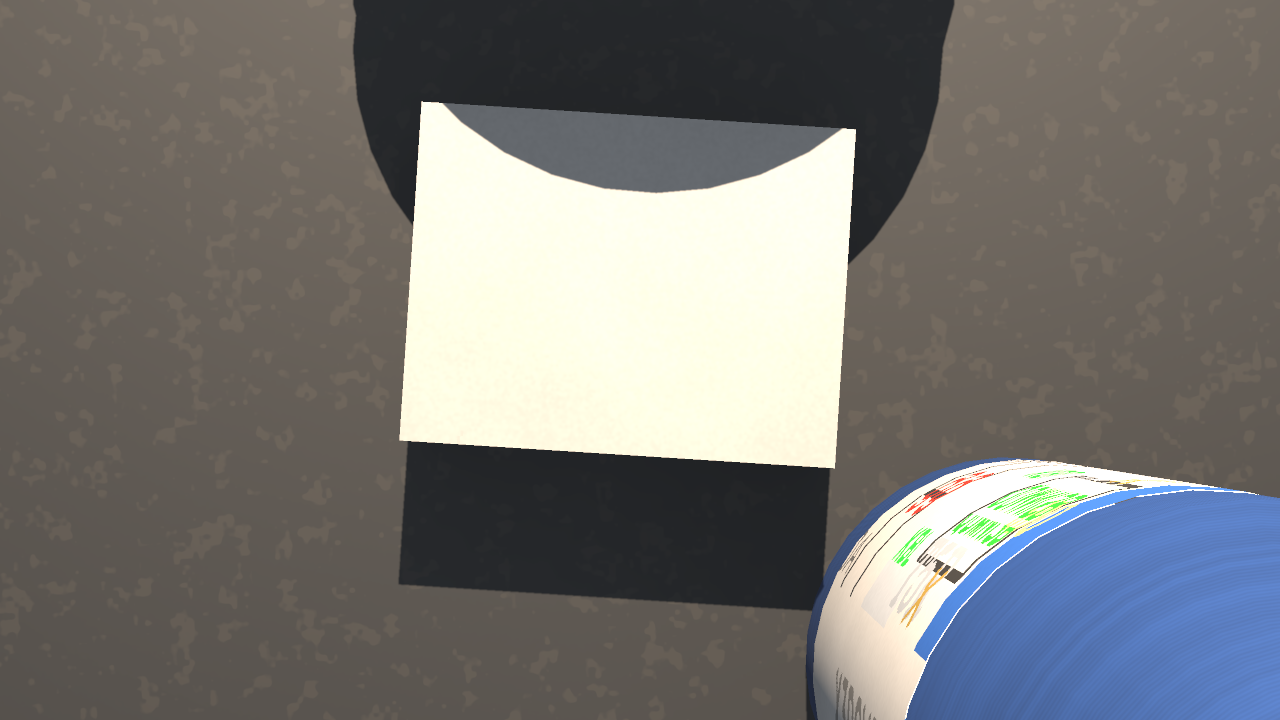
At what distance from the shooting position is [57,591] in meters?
0.329

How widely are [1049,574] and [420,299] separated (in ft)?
0.420

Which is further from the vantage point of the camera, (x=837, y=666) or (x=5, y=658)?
(x=5, y=658)

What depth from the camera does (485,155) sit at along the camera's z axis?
30.2 cm

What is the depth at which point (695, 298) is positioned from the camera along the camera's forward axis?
301 millimetres

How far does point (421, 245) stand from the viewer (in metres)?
0.301

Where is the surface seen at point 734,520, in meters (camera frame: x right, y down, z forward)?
(0.014, 0.024, 0.329)

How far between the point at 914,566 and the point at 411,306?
0.084 m

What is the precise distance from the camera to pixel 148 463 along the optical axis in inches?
12.96

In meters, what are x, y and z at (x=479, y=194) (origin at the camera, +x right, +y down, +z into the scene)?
(-0.022, -0.023, 0.301)

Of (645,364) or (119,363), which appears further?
(119,363)

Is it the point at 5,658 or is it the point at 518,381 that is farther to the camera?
the point at 5,658

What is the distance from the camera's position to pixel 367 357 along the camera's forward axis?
0.329 metres

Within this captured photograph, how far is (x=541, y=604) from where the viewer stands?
0.329 metres

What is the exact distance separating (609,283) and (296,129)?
0.060m

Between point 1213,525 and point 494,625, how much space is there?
157 millimetres

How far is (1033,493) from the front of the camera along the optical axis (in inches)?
9.79

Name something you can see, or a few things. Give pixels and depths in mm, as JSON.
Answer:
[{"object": "block", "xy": [627, 285], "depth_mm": 301}]
